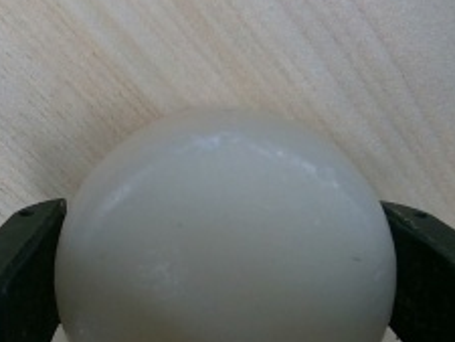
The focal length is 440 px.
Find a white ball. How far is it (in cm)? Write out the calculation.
Pixel: (225, 262)
Edges: (57, 272), (393, 272)
Apparent size = 393 - 57 = 336 px
True size ≈ 6.3 cm
Distance = focal length * true size / apparent size = 440 * 6.3 / 336 = 8.2 cm
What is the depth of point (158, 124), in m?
0.08
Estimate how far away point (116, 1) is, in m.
0.10
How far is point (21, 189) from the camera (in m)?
0.11
